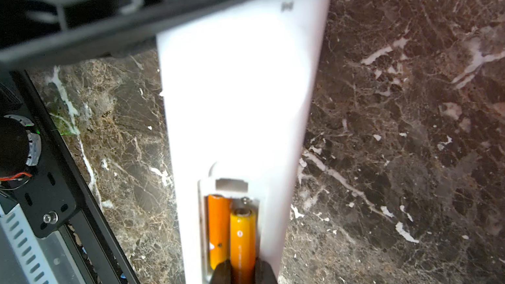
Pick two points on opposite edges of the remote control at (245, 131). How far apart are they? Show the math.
Actual size ~ 4.7 cm
Opposite edges: (165, 117), (302, 142)
Size in the image = sqrt((302 - 165)**2 + (142 - 117)**2) = 139 px
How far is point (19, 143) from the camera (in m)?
0.236
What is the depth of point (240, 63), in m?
0.063
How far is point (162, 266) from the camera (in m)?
0.233
